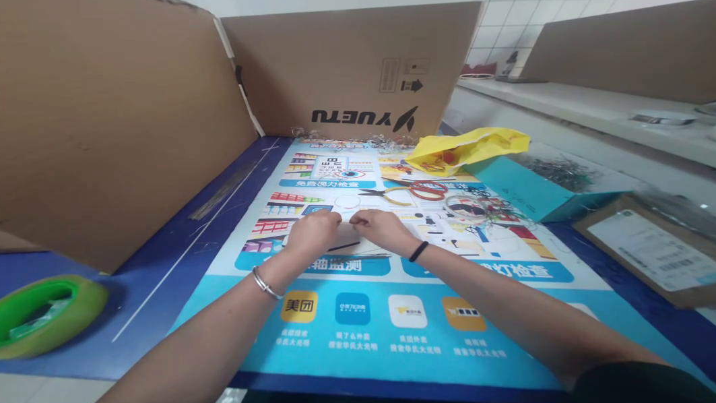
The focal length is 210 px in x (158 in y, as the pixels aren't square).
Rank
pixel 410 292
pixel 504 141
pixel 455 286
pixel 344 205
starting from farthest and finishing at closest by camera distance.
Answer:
pixel 504 141
pixel 344 205
pixel 410 292
pixel 455 286

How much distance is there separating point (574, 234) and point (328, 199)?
478 millimetres

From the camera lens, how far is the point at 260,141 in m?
0.777

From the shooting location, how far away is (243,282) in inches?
10.52

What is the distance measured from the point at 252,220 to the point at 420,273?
33.3cm

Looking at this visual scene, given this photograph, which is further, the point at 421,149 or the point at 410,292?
the point at 421,149

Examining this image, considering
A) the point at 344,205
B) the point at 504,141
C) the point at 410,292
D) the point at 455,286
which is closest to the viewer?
the point at 455,286

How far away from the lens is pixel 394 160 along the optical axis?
2.176 feet

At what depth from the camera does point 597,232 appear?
16.93 inches

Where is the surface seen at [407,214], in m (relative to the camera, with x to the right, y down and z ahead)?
(0.100, 0.034, 0.464)

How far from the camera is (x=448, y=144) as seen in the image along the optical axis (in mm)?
564

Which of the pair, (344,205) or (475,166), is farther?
(475,166)

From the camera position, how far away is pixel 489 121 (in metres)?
0.874

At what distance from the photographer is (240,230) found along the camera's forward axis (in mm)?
406

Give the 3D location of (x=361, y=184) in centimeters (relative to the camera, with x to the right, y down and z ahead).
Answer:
(0.6, -6.0, 54.8)

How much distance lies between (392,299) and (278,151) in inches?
25.50

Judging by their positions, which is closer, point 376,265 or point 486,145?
point 376,265

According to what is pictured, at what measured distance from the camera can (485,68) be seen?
1005mm

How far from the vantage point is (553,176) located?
489 millimetres

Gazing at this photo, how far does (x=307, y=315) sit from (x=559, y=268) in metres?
0.396

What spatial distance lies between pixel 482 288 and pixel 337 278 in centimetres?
18.7

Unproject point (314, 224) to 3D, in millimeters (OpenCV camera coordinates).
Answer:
(-67, 43, 319)

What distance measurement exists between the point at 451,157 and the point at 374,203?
337mm
